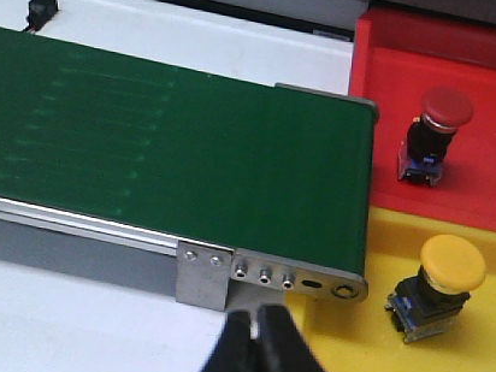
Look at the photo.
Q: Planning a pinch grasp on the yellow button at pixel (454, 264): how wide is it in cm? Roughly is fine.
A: Maybe 4 cm.
